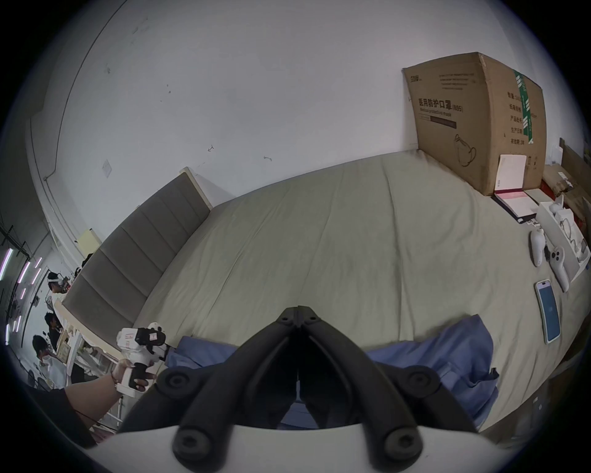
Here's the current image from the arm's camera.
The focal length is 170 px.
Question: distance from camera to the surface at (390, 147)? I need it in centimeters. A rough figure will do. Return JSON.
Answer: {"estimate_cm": 85}

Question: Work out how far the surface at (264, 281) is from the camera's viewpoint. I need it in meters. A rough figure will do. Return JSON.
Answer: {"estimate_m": 0.46}

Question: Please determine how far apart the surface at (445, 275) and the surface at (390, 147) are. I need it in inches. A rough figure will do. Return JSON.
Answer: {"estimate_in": 35}

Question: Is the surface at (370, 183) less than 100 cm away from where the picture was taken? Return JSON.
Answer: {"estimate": true}

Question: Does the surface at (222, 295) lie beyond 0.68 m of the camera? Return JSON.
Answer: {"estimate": false}

